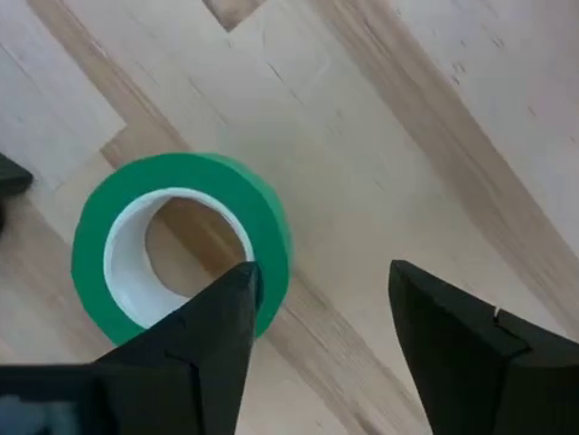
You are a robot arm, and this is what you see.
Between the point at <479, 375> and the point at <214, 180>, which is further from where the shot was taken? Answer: point at <214, 180>
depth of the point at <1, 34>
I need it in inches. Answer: 4.7
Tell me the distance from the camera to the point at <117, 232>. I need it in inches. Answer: 4.3
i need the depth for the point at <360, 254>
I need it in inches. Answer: 5.0
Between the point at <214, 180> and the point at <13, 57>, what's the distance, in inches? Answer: 3.0
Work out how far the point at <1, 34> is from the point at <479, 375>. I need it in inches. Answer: 6.1
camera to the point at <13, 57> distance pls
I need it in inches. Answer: 4.8
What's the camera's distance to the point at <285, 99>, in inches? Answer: 4.7
